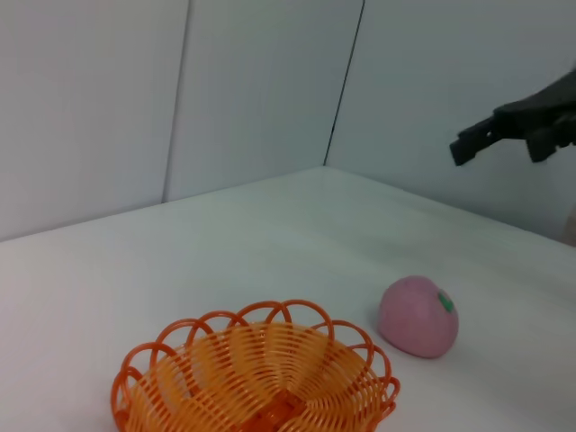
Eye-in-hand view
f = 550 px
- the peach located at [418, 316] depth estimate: 0.41 metres.
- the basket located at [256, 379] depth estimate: 0.34 metres.
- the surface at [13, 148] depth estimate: 0.45 metres.
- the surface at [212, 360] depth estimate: 0.33 metres.
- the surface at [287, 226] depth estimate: 0.64 metres.
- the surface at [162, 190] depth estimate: 0.62 metres.
